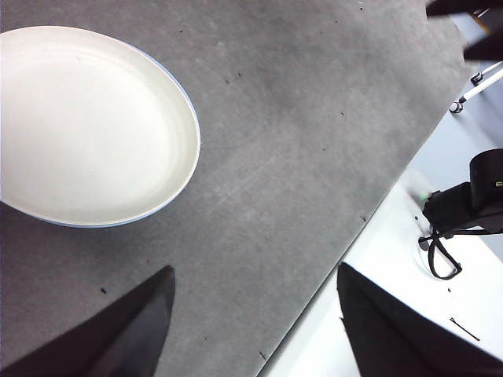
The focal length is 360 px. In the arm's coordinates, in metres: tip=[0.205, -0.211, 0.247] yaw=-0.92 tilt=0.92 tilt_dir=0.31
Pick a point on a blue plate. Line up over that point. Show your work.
Blue plate: at (169, 200)
Going straight down, the gripper lands at: (154, 337)
Gap right in the picture ≈ -0.009 m (as if seen from straight overhead; perspective puts the point's pixel right of the landing spot)
Gap up in the picture ≈ 0.101 m
Picture right, in the arm's axes = (cos(yaw), sin(yaw)) = (cos(-0.92), sin(-0.92)) = (0.606, -0.796)
Picture up, in the arm's axes = (-sin(yaw), cos(yaw)) = (0.796, 0.606)
Move = gap right · picture right + gap up · picture up = -0.009 · (0.606, -0.796) + 0.101 · (0.796, 0.606) = (0.075, 0.068) m
New position = tip + move = (0.205, -0.211) + (0.075, 0.068) = (0.280, -0.143) m
Distance to move = √(0.075² + 0.068²) = 0.101 m
Already lined up (within 0.02 m)? 0.101 ≥ 0.02, so no
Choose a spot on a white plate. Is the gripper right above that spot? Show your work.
White plate: at (87, 126)
Going straight down, the gripper lands at: (154, 337)
Gap right in the picture ≈ -0.086 m
Gap up in the picture ≈ 0.172 m
Picture right, in the arm's axes = (cos(yaw), sin(yaw)) = (cos(-0.92), sin(-0.92)) = (0.606, -0.796)
Picture up, in the arm's axes = (-sin(yaw), cos(yaw)) = (0.796, 0.606)
Move = gap right · picture right + gap up · picture up = -0.086 · (0.606, -0.796) + 0.172 · (0.796, 0.606) = (0.085, 0.173) m
New position = tip + move = (0.205, -0.211) + (0.085, 0.173) = (0.290, -0.038) m
Distance to move = √(0.085² + 0.173²) = 0.193 m
Lined up (within 0.02 m)? 0.193 ≥ 0.02, so no
